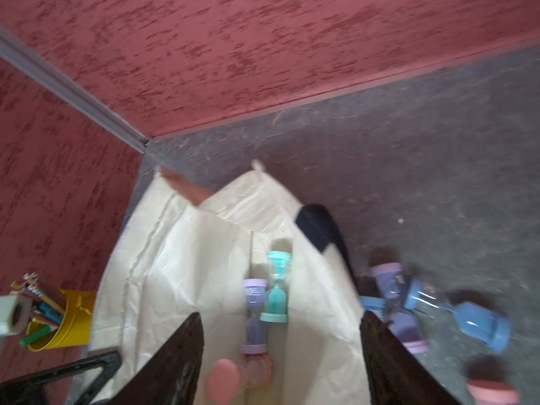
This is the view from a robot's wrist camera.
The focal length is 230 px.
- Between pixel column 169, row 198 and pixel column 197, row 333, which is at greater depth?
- pixel column 169, row 198
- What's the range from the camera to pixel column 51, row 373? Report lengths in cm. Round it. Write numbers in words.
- twenty-one centimetres
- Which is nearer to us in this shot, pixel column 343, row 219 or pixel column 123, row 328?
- pixel column 123, row 328
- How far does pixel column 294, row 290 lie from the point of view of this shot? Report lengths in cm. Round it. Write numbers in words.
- thirty-six centimetres
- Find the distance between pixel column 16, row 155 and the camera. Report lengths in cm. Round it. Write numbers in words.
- forty-nine centimetres
